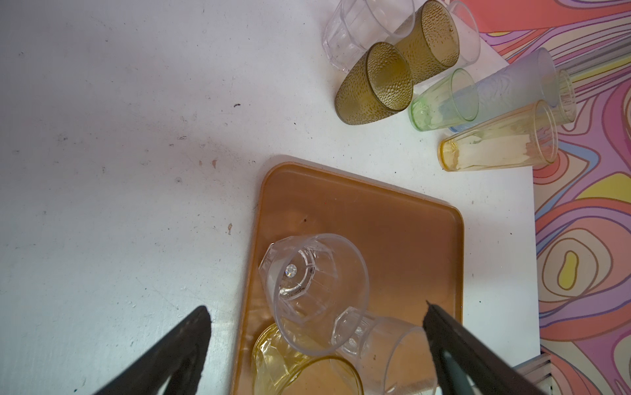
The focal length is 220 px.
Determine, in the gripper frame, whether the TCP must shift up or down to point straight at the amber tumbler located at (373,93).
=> To aim directly at the amber tumbler located at (373,93), the end effector must shift, in its own frame, up.
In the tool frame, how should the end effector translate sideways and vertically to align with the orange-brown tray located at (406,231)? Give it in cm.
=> To line the gripper up with the orange-brown tray located at (406,231) in its own frame, it should move 14.4 centimeters right and 11.8 centimeters down.
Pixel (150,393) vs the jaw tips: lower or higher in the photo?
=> Pixel (150,393) is lower in the photo.
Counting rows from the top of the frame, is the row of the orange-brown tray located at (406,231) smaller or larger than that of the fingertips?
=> The row number is smaller for the orange-brown tray located at (406,231).
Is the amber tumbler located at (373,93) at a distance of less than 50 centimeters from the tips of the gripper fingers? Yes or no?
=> Yes
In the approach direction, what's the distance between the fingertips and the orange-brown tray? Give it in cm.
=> Along where the gripper points, the separation between its tips and the orange-brown tray is 22.4 centimeters.
